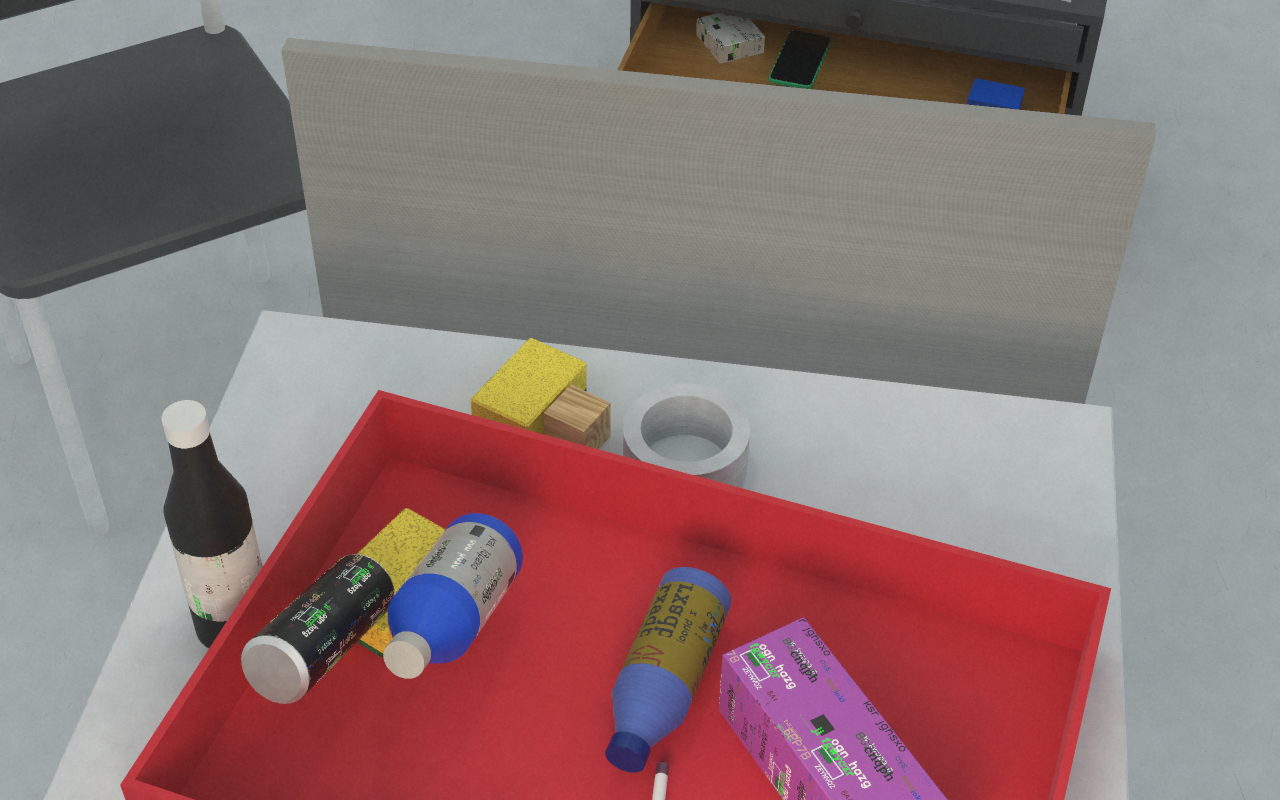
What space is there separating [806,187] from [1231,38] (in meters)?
1.95

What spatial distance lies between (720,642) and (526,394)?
0.28m

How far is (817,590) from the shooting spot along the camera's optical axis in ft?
4.67

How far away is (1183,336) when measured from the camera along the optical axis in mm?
2751

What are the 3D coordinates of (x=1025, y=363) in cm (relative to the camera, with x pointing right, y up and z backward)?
(38.3, 3.6, -178.6)

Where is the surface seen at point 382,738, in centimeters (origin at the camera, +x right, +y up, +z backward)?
(-18.9, -24.9, -132.2)

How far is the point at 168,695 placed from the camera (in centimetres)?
135.0

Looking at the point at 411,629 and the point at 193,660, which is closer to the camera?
the point at 411,629

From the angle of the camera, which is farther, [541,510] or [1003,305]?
[1003,305]

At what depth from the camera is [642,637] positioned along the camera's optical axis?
1.33 m

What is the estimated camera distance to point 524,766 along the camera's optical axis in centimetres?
130.6

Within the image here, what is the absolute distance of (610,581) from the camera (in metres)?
1.43

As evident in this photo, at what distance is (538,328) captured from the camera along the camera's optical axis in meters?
1.85

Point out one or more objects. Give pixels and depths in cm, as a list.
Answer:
- sponge (528, 386): 153.0 cm

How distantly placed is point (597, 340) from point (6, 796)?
94.9cm

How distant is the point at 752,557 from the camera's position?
4.737ft

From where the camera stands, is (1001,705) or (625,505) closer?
(1001,705)

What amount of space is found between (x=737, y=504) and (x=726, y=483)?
2.64 inches
